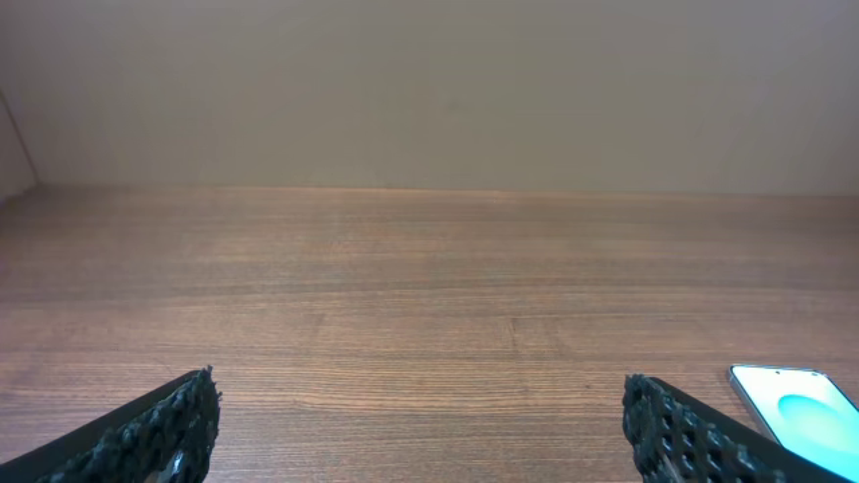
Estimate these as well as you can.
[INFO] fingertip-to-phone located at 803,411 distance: 0.33 m
